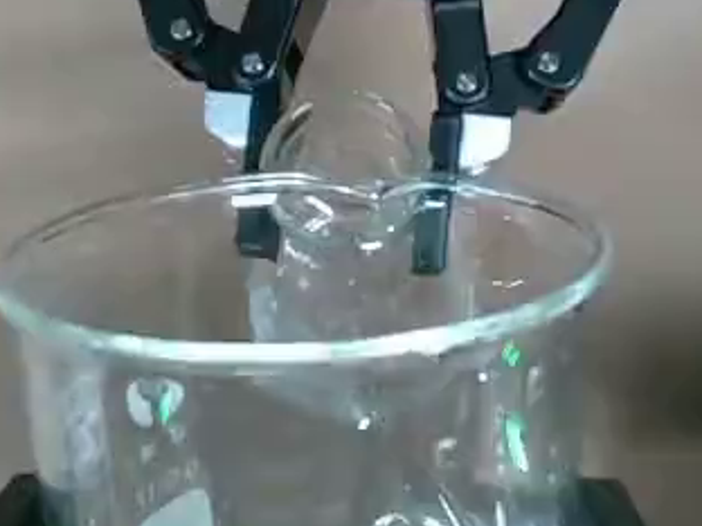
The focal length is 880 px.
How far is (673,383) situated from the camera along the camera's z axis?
34.9 cm

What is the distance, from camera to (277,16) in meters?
0.182

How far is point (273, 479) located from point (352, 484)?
0.051ft

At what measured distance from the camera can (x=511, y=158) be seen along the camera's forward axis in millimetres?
370

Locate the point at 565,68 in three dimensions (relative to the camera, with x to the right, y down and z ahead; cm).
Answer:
(4.5, -4.1, 17.9)

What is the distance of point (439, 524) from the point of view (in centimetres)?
17.6

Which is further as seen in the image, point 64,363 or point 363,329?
point 363,329

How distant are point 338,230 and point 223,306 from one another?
0.034 meters

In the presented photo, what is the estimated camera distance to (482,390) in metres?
0.179

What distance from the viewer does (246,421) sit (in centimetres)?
15.3

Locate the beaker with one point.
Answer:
(300, 443)

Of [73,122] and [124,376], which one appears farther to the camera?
[73,122]

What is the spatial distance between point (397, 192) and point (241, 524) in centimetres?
8.2

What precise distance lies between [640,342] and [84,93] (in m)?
0.255

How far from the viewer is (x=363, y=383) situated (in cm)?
16.0

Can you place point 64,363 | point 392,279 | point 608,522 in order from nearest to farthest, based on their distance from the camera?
point 608,522, point 64,363, point 392,279

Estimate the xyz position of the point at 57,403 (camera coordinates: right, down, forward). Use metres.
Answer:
(-0.048, 0.023, 0.145)

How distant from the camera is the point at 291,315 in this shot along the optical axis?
0.213 meters
